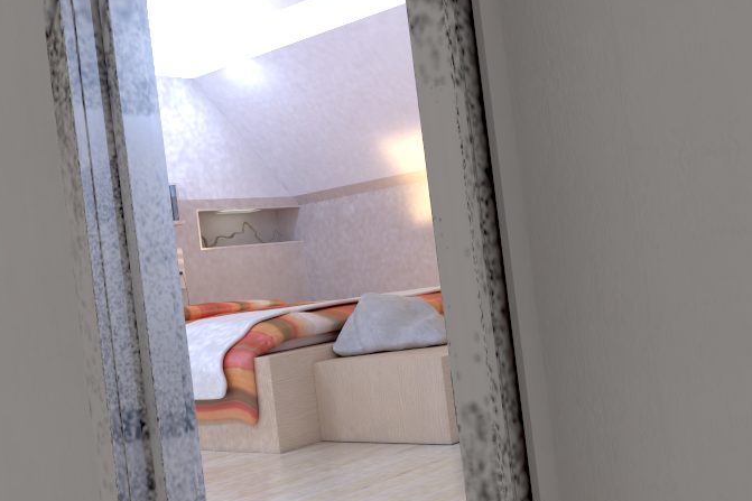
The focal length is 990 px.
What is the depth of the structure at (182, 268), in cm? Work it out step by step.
Edge pixels: (179, 248), (183, 289)
Physical size ≈ 29.4 cm
Size in pixels = √((183 − 179)² + (289 − 248)²) = 41 px
Distance = focal length × physical size ÷ size in pixels = 990 × 29.4 ÷ 41 = 709.9 cm
